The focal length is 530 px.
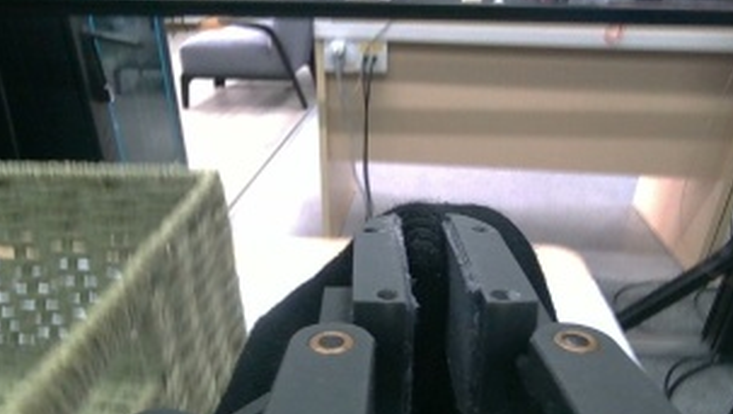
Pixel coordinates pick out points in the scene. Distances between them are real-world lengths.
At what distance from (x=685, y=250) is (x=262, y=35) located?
2571mm

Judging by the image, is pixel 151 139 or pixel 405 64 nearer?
pixel 405 64

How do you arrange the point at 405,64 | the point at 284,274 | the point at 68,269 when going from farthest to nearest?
the point at 405,64, the point at 284,274, the point at 68,269

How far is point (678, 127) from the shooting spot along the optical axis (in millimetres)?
1441

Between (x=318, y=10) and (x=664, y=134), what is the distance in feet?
3.369

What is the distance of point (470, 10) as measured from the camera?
3.284 feet

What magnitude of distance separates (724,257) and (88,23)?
5.416 feet

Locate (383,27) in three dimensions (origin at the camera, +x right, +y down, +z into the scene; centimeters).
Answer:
(4.5, -46.4, 139.2)

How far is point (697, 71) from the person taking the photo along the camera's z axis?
1370 mm

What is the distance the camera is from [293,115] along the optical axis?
3.191 meters

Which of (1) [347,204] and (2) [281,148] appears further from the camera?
(2) [281,148]

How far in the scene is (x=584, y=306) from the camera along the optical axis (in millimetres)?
344

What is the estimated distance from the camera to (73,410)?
137 mm

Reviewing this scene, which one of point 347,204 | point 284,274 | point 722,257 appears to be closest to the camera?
point 284,274

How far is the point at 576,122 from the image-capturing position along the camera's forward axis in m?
1.460

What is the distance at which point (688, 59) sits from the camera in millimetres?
1361

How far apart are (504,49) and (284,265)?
1.163 m

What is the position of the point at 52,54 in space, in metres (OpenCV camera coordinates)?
(-0.752, -0.363, 1.293)

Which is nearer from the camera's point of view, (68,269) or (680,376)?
(68,269)

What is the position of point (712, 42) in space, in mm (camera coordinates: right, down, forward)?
(885, -421, 1335)

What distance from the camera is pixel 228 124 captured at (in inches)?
120.91

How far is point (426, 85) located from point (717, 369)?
1.024 meters

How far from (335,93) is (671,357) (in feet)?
3.657
